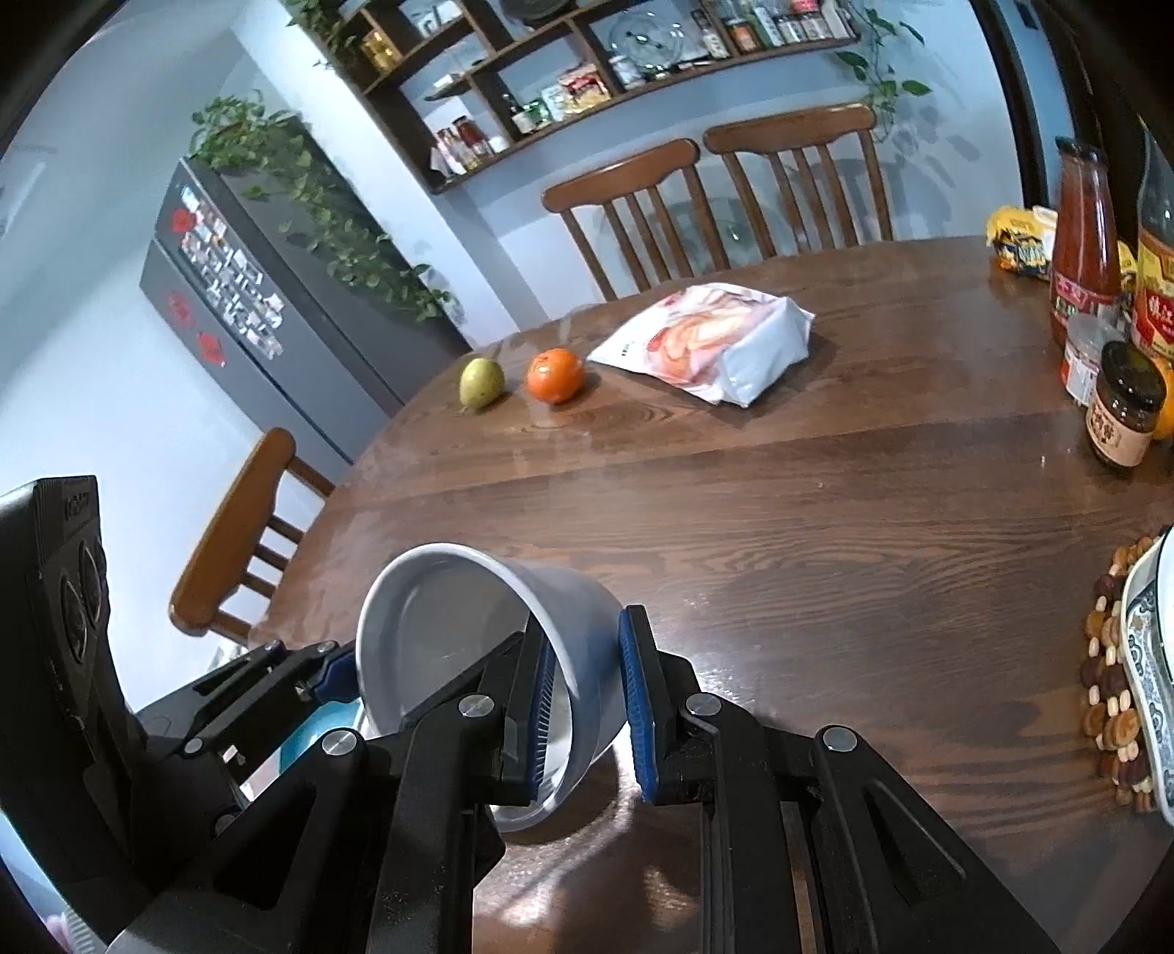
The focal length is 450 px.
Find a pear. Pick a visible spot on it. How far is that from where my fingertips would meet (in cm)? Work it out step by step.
Where the fingertips would meet: pixel (586, 627), depth ≈ 12.9 cm
Pear: pixel (483, 379), depth ≈ 53.0 cm
Forward = object depth - fingertip depth = 53.0 - 12.9 = 40.1 cm
Right of the fingertips ≈ -12.3 cm
Down from the fingertips ≈ -18.8 cm
Straight-line distance = √(forward² + right² + down²) = √(40.1² + (-12.3)² + (-18.8)²) = 46.0 cm
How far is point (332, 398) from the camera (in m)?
1.306
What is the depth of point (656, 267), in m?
1.098
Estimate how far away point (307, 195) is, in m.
0.951
